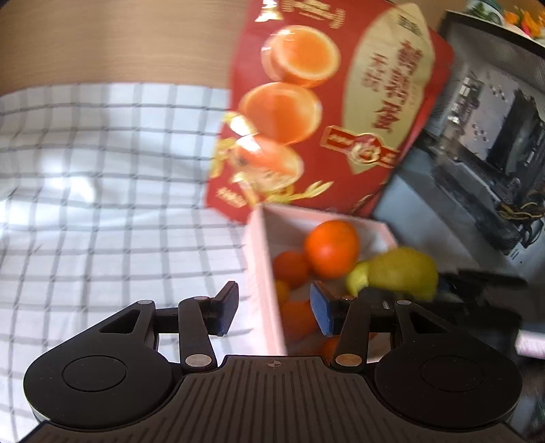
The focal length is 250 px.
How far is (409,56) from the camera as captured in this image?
0.22 m

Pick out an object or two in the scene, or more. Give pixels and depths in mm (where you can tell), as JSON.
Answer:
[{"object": "white checked cloth", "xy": [102, 191], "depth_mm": 259}, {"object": "dark glossy appliance", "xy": [477, 143], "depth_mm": 240}, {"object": "pale pink box", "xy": [264, 259], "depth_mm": 232}, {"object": "green fruit", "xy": [404, 272]}]

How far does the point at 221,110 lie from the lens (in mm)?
319

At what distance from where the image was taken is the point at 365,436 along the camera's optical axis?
35 mm

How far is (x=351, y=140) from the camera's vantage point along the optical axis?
11.01 inches

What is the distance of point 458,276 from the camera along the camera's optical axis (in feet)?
0.64

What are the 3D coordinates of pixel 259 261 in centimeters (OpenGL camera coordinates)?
(-1.3, -3.5, -24.8)

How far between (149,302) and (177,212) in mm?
263

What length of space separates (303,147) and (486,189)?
27.2 centimetres

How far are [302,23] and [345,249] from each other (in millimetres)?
251

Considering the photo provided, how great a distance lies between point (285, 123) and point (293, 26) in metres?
0.11

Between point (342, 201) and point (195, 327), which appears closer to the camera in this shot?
point (195, 327)

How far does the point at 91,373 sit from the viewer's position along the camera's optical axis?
45mm

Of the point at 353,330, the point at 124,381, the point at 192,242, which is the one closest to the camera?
the point at 124,381

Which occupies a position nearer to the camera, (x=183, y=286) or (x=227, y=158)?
(x=183, y=286)

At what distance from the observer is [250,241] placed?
0.30 m

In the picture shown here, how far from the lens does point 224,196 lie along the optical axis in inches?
13.39

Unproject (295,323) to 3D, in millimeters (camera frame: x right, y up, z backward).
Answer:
(22, -93, -229)
